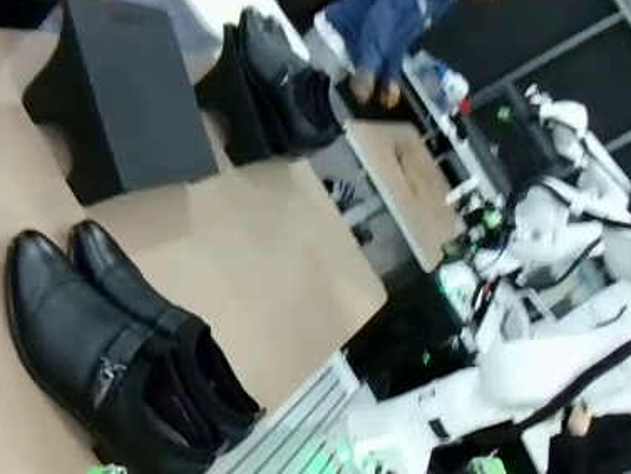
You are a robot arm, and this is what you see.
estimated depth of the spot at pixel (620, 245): 41.4 in
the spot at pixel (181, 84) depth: 30.5 in
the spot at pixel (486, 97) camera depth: 185.2 in
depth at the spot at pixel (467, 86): 187.2 in
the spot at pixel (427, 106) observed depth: 176.8 in
